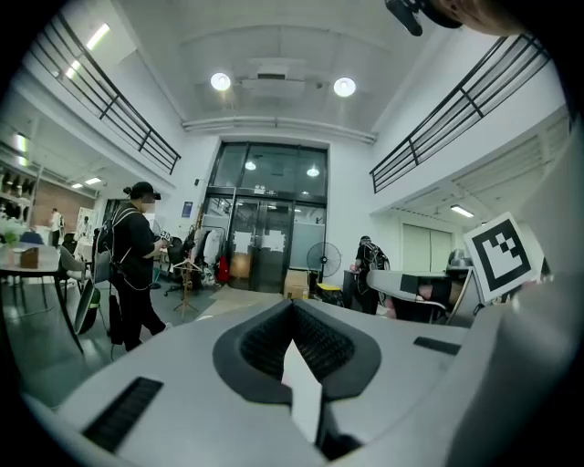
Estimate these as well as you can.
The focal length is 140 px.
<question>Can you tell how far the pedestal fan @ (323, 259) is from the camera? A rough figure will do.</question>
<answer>11 ft</answer>
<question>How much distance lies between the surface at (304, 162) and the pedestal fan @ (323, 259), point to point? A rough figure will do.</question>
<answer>10 ft</answer>
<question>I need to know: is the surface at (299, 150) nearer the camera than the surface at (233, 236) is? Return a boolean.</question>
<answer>False</answer>
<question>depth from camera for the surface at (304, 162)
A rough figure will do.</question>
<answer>14 ft</answer>
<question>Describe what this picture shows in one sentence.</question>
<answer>A fisheye view over a gripper shows a bright, high-ceilinged indoor space with glass doors, railings on the upper level, tables, and a few people standing around.</answer>
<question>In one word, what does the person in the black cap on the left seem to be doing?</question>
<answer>Standing</answer>
